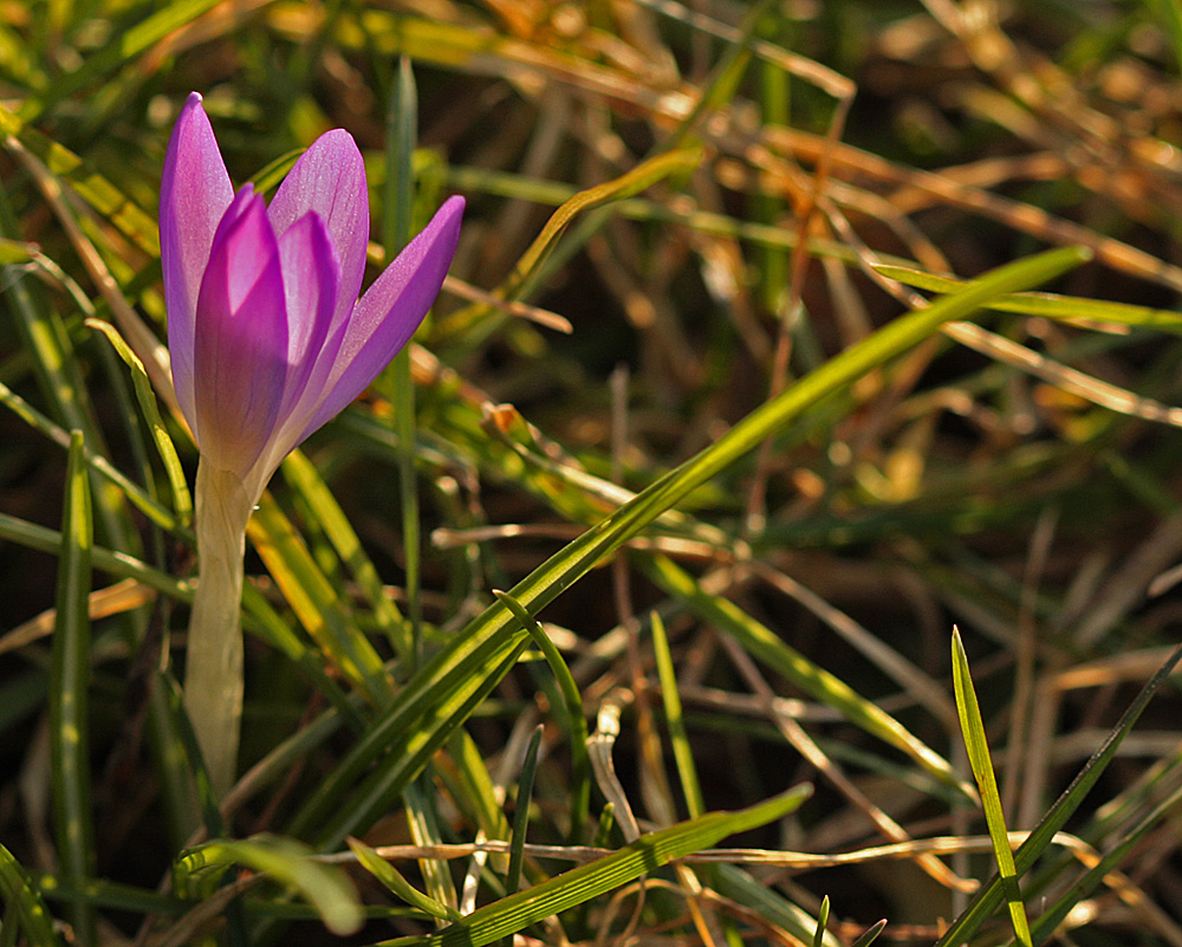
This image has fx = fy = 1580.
Edge to edge, the pale white stem spans 0.006 metres.
Out of the yellow-green grass blade seen at (609,537) and the crocus petal seen at (188,232), the one that is bigger in person is the yellow-green grass blade.
